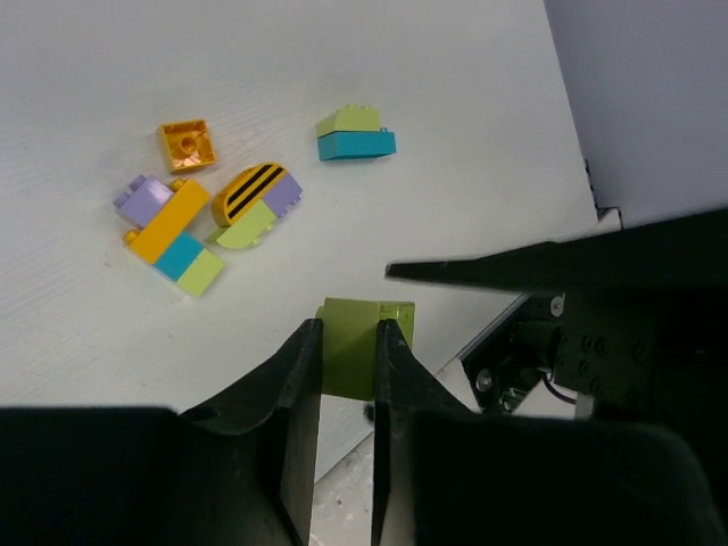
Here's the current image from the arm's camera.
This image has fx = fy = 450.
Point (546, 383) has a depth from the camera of 59.7 cm.
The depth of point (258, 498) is 6.2 cm.
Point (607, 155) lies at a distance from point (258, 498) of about 73.7 cm.
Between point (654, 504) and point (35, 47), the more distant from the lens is point (35, 47).
